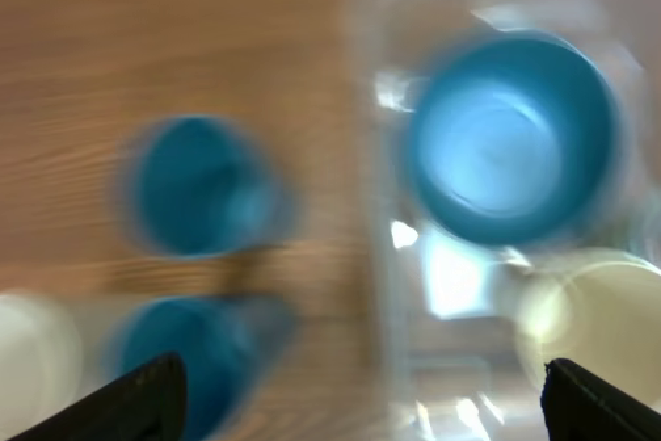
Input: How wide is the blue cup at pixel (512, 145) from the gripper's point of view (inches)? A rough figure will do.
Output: About 6 in.
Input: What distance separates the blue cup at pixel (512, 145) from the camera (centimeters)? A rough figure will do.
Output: About 38 cm.
